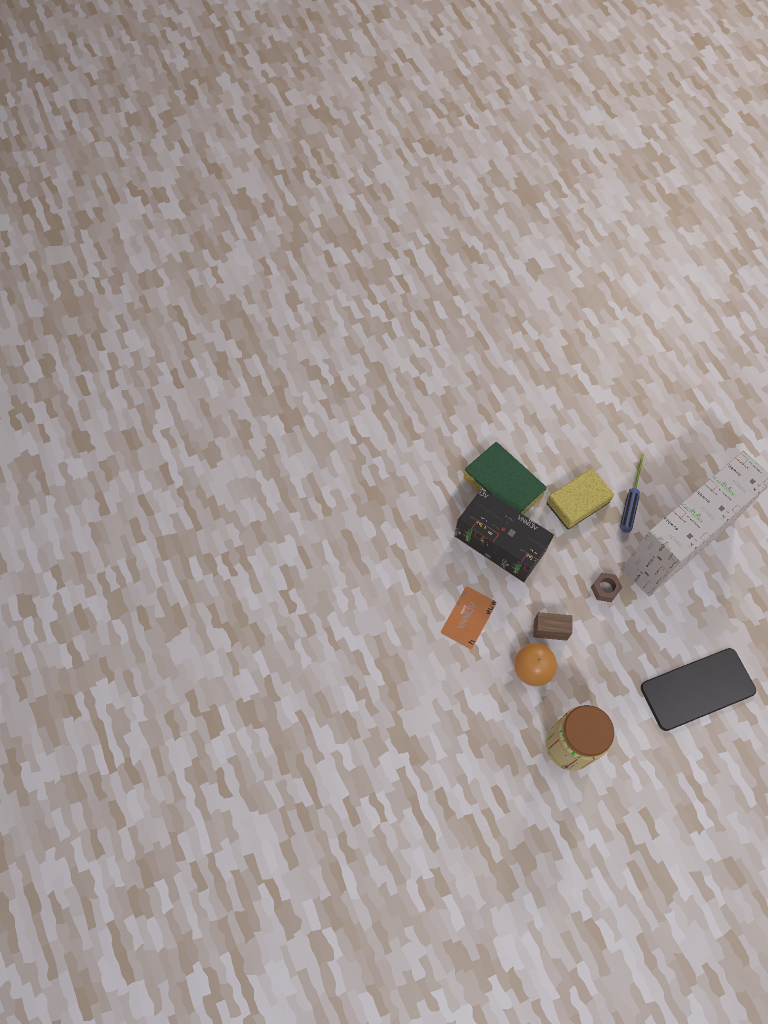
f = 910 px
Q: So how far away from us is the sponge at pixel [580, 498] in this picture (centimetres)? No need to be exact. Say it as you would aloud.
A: one hundred forty-three centimetres
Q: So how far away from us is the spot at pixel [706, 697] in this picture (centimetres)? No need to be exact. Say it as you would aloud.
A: one hundred thirty-three centimetres
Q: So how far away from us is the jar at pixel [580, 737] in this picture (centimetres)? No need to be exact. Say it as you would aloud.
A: one hundred eighteen centimetres
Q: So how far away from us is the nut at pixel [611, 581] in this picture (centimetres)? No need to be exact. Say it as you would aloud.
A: one hundred thirty-nine centimetres
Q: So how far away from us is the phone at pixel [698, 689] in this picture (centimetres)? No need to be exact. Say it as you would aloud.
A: one hundred thirty-three centimetres
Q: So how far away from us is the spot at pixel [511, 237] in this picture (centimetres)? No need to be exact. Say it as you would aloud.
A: one hundred sixty-seven centimetres
